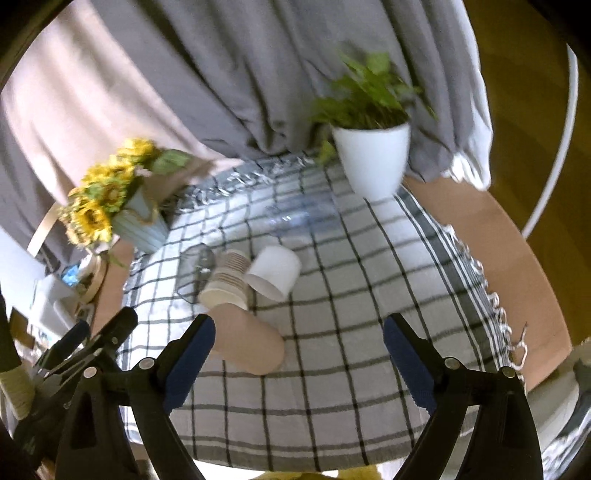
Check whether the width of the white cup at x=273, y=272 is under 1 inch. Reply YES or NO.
NO
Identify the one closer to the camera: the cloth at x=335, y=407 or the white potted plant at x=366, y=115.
The cloth
